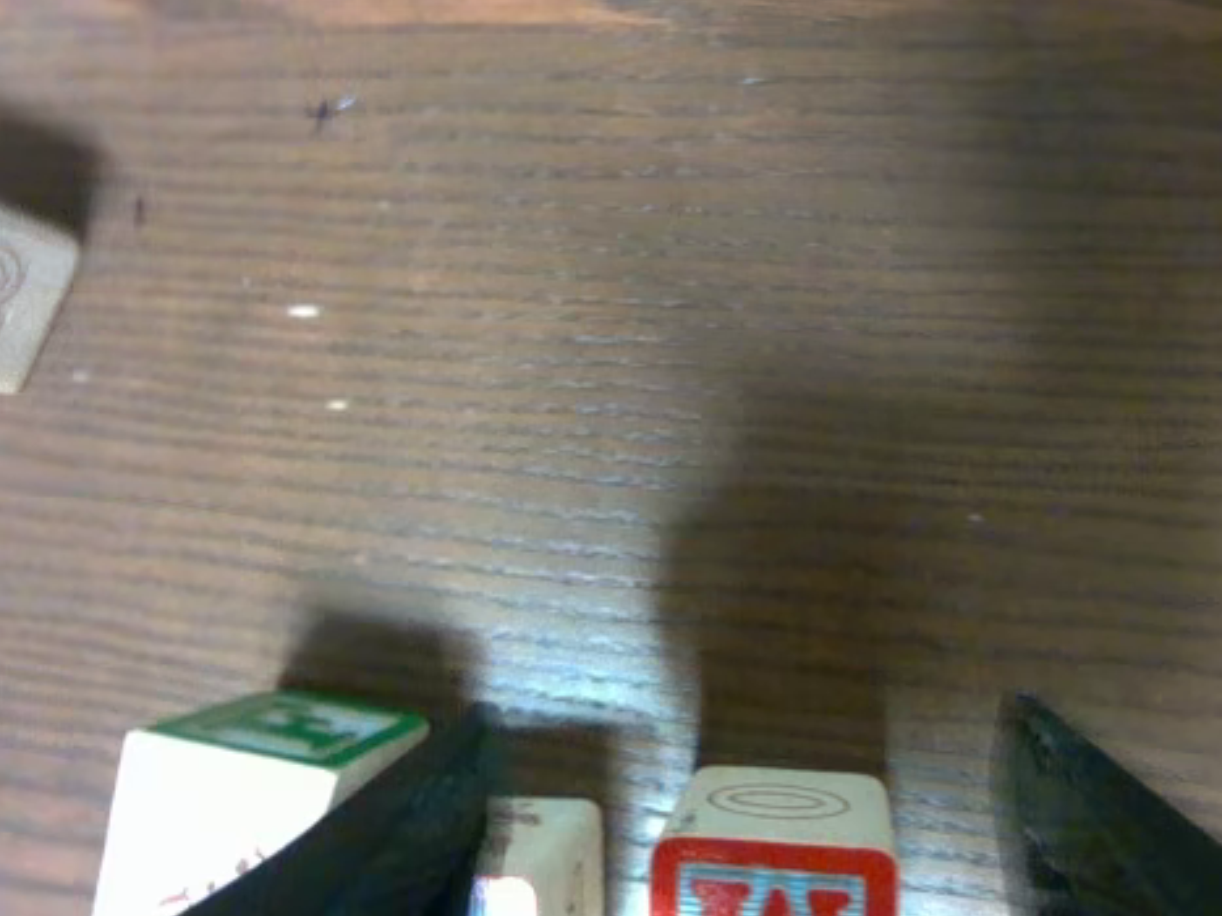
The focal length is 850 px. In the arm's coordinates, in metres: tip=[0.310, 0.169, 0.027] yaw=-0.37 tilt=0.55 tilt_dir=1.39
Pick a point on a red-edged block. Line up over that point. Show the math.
Red-edged block: pixel (775, 849)
Going straight down, the gripper lands at: (763, 714)
Offset right in the picture ~ 0.004 m
Offset up in the picture ~ -0.010 m
Picture right, in the arm's axes = (cos(yaw), sin(yaw)) = (cos(-0.37), sin(-0.37)) = (0.932, -0.362)
Picture up, in the arm's axes = (-sin(yaw), cos(yaw)) = (0.362, 0.932)
Move = offset right * picture right + offset up * picture up = 0.004 * (0.932, -0.362) + (-0.010) * (0.362, 0.932) = (0.000, -0.011) m
Goal = tip + move = (0.310, 0.169) + (0.000, -0.011) = (0.310, 0.158) m
Length of the move = sqrt(0.000**2 + (-0.011)**2) = 0.011 m
Already lined up (within 0.02 m)? 0.011 < 0.02, so yes
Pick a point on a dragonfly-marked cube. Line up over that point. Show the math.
Dragonfly-marked cube: pixel (239, 770)
Going straight down, the gripper lands at: (763, 714)
Offset right in the picture ~ -0.066 m
Offset up in the picture ~ -0.004 m
Picture right, in the arm's axes = (cos(yaw), sin(yaw)) = (cos(-0.37), sin(-0.37)) = (0.932, -0.362)
Picture up, in the arm's axes = (-sin(yaw), cos(yaw)) = (0.362, 0.932)
Move = offset right * picture right + offset up * picture up = -0.066 * (0.932, -0.362) + (-0.004) * (0.362, 0.932) = (-0.063, 0.020) m
Goal = tip + move = (0.310, 0.169) + (-0.063, 0.020) = (0.247, 0.189) m
Length of the move = sqrt((-0.063)**2 + 0.020**2) = 0.066 m
Already lined up (within 0.02 m)? 0.066 >= 0.02, so no
